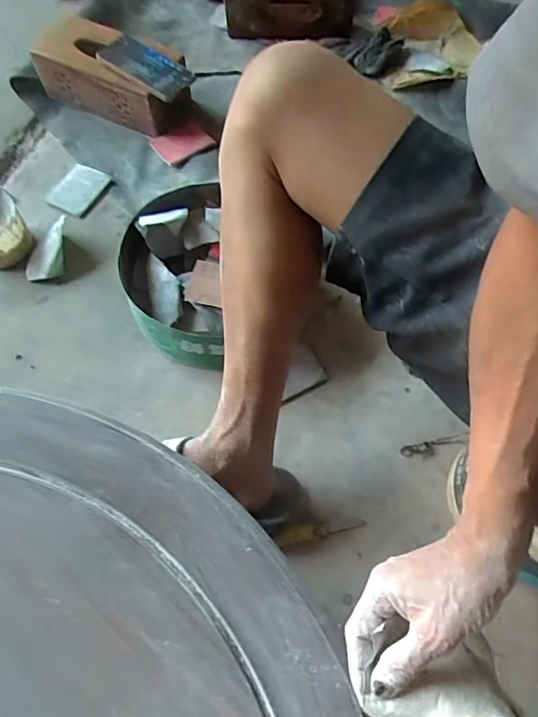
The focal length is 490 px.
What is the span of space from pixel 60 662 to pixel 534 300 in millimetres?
417

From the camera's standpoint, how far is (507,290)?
329mm

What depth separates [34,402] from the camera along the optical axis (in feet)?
1.427

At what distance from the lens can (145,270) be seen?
0.721m

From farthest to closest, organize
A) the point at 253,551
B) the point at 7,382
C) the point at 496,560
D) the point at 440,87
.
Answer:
the point at 440,87 → the point at 7,382 → the point at 253,551 → the point at 496,560

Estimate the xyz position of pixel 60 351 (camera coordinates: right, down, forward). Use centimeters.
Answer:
(-30.4, -1.0, 71.0)

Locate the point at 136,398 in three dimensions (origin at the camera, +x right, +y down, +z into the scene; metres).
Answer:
(-0.186, 0.057, 0.684)

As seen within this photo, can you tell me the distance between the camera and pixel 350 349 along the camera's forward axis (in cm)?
73.4

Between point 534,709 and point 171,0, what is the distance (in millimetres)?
1443

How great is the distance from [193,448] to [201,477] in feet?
0.487

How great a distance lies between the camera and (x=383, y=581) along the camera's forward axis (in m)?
0.359

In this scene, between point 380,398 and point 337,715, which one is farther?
point 380,398

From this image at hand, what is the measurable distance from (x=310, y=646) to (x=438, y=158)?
396 mm

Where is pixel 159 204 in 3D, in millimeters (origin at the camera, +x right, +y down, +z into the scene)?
(-166, -234, 739)

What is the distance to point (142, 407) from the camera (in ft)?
2.230

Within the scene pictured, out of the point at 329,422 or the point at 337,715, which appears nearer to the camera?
the point at 337,715

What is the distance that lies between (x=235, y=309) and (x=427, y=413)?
33.9cm

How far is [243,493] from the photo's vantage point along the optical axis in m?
0.580

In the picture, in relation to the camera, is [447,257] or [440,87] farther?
[440,87]

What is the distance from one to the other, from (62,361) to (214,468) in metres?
0.304

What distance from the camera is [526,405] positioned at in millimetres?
326

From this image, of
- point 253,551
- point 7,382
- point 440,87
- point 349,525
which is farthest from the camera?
point 440,87

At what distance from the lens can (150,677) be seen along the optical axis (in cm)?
35.2
